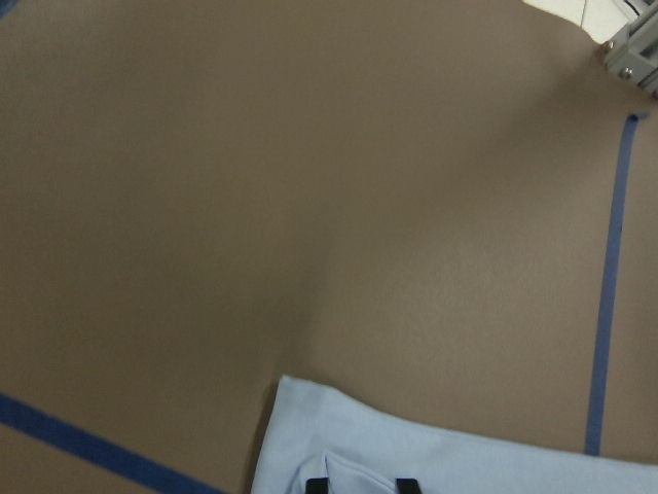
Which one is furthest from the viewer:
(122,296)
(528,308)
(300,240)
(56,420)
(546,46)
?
(546,46)

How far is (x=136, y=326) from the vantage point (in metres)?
0.227

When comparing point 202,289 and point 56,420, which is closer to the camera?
point 56,420

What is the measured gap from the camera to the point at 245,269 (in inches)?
9.86

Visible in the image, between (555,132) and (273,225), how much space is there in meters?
0.223

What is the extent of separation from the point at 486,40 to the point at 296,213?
216 mm

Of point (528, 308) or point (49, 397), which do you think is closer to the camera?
point (49, 397)

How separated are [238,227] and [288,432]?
0.107m

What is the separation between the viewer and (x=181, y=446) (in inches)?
8.40

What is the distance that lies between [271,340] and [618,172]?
0.925ft

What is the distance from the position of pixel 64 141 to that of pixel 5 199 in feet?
0.135

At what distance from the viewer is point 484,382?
261mm

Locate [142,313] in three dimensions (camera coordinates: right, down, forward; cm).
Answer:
(-9.0, 3.0, 23.0)

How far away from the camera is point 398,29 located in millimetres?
343

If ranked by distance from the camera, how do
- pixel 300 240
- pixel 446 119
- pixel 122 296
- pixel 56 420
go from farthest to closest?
1. pixel 446 119
2. pixel 300 240
3. pixel 122 296
4. pixel 56 420

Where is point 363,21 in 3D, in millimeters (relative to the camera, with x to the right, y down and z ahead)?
(24, -161, 337)

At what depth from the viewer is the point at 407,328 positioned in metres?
0.261

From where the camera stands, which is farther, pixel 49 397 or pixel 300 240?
pixel 300 240

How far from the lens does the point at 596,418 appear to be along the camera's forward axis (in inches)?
10.63

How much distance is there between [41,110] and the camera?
253 millimetres

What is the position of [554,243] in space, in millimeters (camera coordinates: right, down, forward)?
(146, -4, 310)

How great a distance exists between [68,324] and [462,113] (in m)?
0.271

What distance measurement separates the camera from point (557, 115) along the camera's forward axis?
353 millimetres
